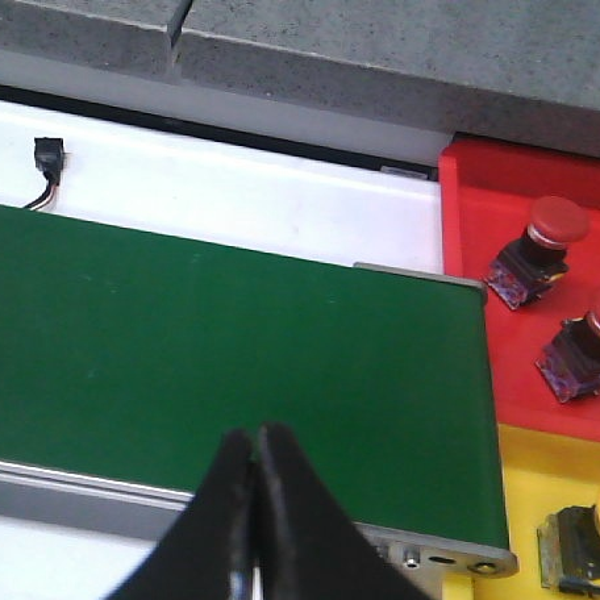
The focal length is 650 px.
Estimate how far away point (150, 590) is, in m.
0.07
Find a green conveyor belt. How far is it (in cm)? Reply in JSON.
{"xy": [9, 334], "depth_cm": 32.3}
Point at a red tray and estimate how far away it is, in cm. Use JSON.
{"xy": [491, 180], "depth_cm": 52.1}
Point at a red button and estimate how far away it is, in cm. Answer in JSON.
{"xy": [559, 217], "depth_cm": 40.8}
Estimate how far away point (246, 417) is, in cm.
30.9
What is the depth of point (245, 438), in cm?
10.7
